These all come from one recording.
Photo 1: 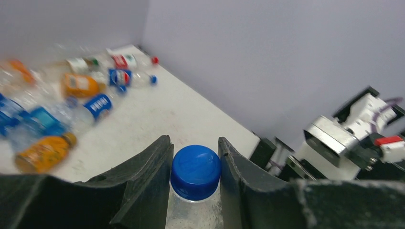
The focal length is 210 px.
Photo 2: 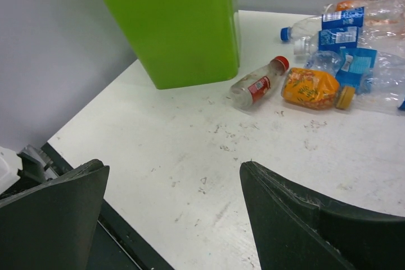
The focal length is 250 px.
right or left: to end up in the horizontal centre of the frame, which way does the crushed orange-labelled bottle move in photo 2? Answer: left
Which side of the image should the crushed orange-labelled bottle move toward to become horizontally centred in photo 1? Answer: right
